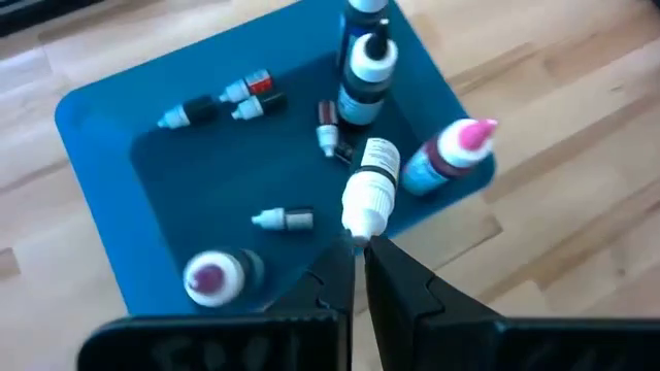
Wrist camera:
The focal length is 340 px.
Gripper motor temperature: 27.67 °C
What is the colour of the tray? The tray is blue.
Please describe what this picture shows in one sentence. A black gripper is positioned at a white-capped bottle above a blue tray that holds several small bottles and vials on a light wooden surface.
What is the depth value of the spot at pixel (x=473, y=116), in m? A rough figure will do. 0.32
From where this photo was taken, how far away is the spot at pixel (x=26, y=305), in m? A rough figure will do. 0.25
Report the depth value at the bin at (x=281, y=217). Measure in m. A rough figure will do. 0.27
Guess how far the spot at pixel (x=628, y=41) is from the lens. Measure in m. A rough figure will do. 0.35
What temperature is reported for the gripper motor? The reported gripper motor temperature is 27.67 °C.
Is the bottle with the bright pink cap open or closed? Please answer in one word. Closed
